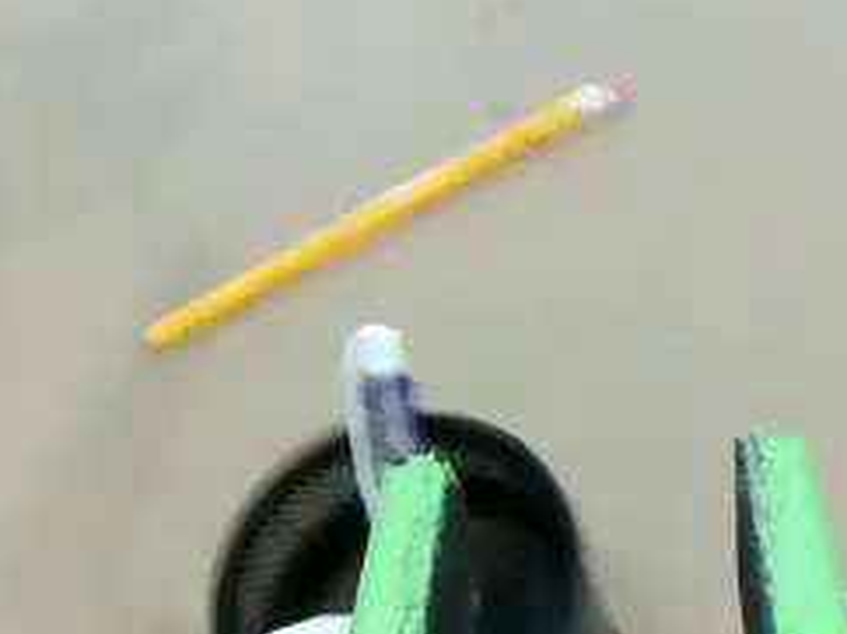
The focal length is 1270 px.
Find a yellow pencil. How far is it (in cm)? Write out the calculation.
Location: (586, 106)
Edge pixels: (148, 340), (613, 89)
Apparent span = √((613 − 148)² + (340 − 89)²) = 528 px
Physical span ≈ 18.5 cm
Depth = focal length × physical span ÷ apparent span = 1270 × 18.5 ÷ 528 = 44.5 cm
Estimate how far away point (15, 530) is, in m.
0.384
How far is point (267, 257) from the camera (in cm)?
43.5
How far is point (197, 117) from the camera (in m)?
0.482
